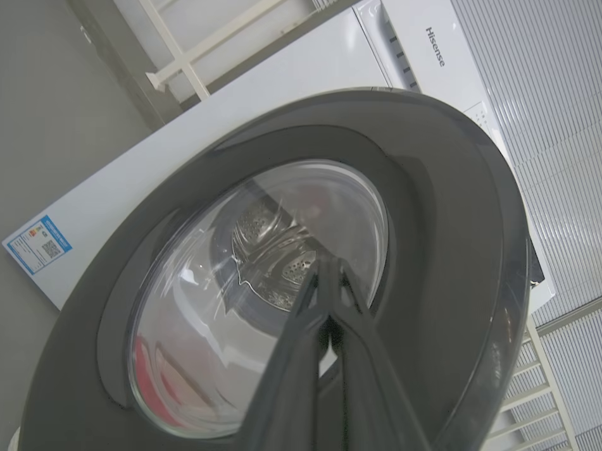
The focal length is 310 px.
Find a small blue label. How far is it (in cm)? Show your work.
Location: (40, 246)
Edges: (26, 228), (51, 262)
Apparent span = √((51 - 26)² + (262 - 228)²) = 42 px
Real span ≈ 7.0 cm
Depth = focal length · real span / apparent span = 310 · 7.0 / 42 = 51.7 cm
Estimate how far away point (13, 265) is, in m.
0.482
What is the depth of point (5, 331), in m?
0.437
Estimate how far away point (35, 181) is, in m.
0.570
